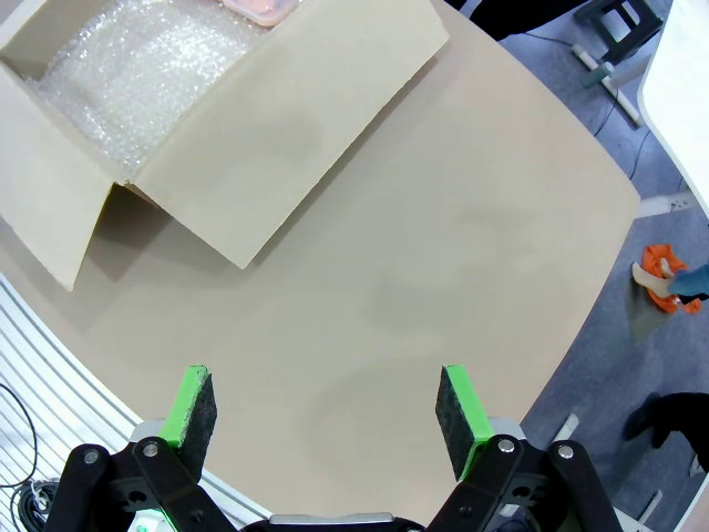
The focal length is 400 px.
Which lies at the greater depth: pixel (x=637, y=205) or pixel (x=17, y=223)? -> Pixel (x=637, y=205).
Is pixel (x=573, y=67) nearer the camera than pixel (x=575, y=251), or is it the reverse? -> That would be pixel (x=575, y=251).
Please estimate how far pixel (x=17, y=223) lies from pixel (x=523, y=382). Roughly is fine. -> About 56 cm, straight-line.
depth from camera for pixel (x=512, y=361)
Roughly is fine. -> Roughly 42 cm.
